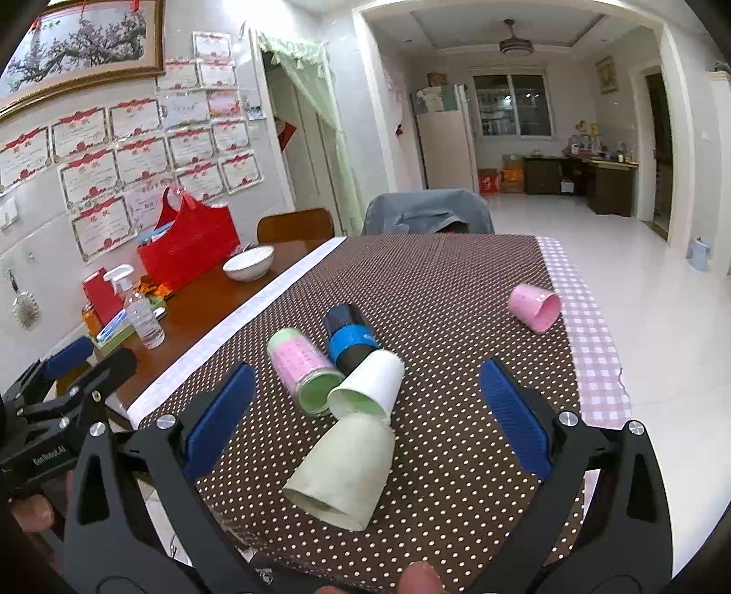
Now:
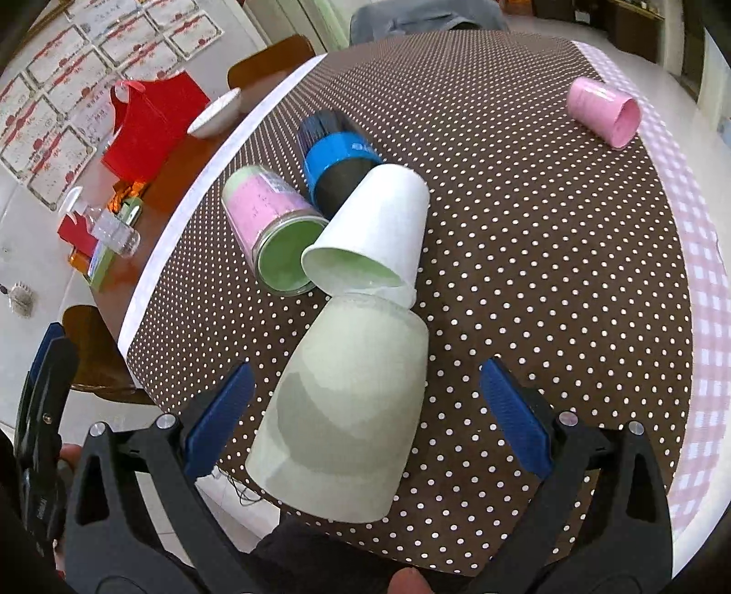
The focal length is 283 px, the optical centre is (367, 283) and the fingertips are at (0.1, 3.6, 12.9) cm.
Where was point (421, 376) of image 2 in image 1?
[389, 464]
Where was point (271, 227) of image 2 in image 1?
[311, 374]
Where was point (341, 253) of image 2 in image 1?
[352, 393]
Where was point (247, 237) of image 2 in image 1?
[293, 375]
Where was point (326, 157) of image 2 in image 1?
[345, 340]
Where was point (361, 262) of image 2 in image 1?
[361, 402]
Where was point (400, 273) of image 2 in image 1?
[384, 407]
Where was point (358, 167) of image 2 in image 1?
[364, 349]
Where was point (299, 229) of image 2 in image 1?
[327, 378]
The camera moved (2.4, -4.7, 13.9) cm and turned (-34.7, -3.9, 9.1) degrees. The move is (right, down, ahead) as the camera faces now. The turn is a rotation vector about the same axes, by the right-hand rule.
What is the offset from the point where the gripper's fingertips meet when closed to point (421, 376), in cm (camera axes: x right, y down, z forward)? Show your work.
Match in image 1: (389, 464)
Lens distortion: too large to triangulate
Estimated depth ≈ 13.4 cm
Right of the camera ≈ 2.7 cm
Down from the camera ≈ 4.6 cm
Offset = (right, down, depth) - fingertips = (2.7, 4.6, 13.4) - (0.1, 3.6, 12.9) = (2.6, 1.0, 0.5) cm
Between the fingers? maybe
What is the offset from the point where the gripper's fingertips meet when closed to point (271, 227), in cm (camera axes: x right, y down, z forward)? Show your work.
Match in image 1: (311, 374)
Lens distortion: small
With the camera's turn undone = (311, 374) rotated by (34.7, 3.9, -9.1) degrees = (333, 204)
Parallax in x = 333 - 271 = 62 px
Pixels from centre = 333 - 367 = -34 px
Depth = (focal length · move right - pixels from centre · move ahead) / parallax = (283 · 2.4 - (-34) · 13.9) / 62 = (679.2 - (-472.6)) / 62 = 1151.8 / 62 = 18.6 cm
Right of the camera ≈ -6.6 cm
Down from the camera ≈ -3.9 cm
Offset = (right, down, depth) - fingertips = (-6.6, -3.9, 18.6) - (0.1, 3.6, 12.9) = (-6.7, -7.5, 5.7) cm
Between the fingers? no
